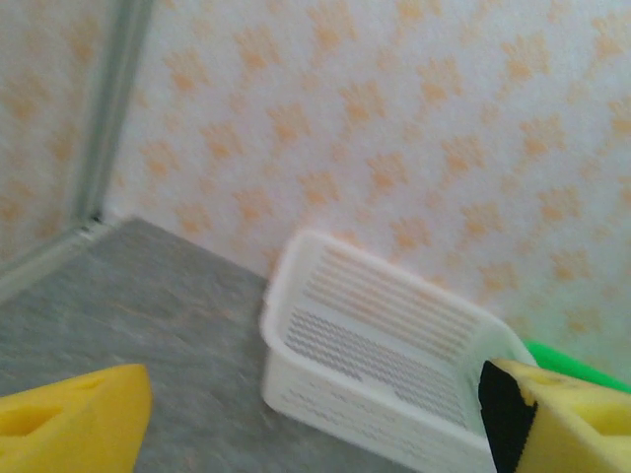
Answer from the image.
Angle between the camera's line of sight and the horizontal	24°
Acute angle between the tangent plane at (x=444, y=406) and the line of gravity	89°
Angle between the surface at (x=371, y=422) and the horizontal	70°
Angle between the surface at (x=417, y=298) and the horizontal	77°
